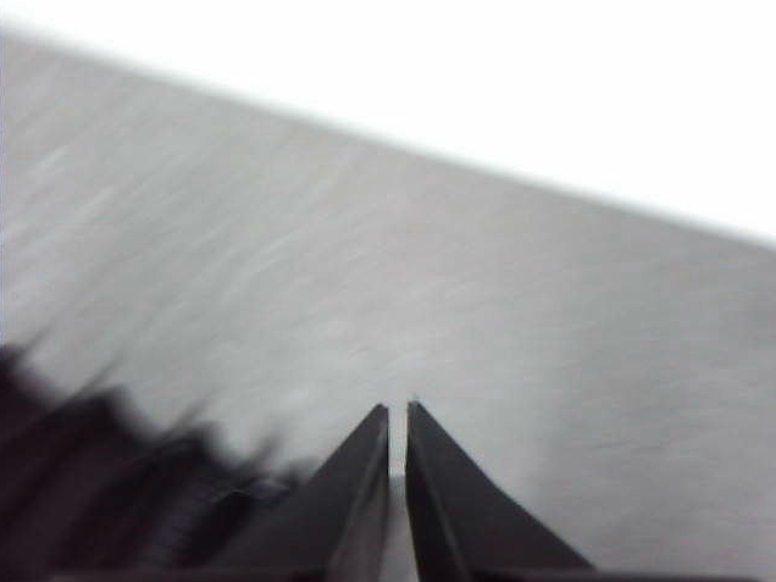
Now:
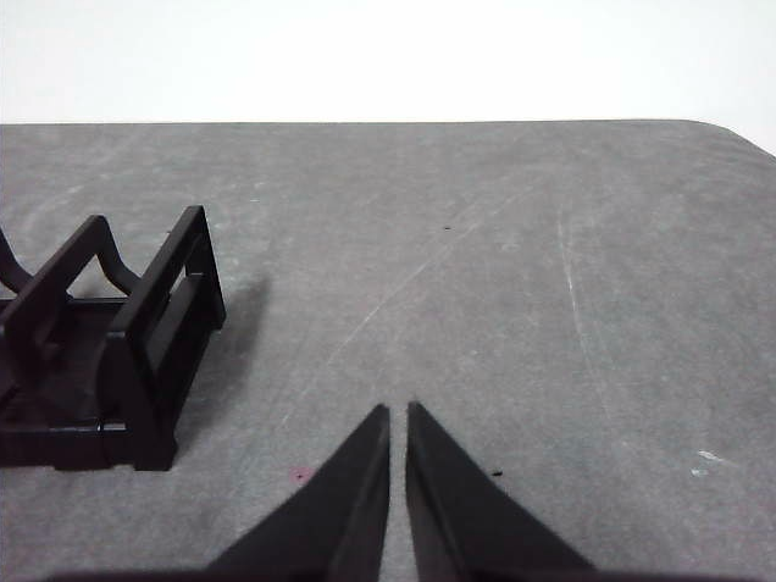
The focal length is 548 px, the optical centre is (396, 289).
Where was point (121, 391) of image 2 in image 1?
out of view
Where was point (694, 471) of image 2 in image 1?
out of view
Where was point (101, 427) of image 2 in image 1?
out of view
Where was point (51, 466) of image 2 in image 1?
out of view
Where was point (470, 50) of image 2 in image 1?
[722, 172]
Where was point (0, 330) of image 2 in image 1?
out of view
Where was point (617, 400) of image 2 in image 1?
out of view
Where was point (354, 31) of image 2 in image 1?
[589, 121]
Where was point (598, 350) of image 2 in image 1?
out of view
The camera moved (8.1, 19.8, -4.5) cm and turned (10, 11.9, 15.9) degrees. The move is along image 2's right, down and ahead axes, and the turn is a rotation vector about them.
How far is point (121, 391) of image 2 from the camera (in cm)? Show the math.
Same point in image 1: out of view, so can't triangulate
Depth ≈ 22.8 cm
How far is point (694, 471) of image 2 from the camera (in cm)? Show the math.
Same point in image 1: out of view, so can't triangulate
Depth ≈ 25.5 cm
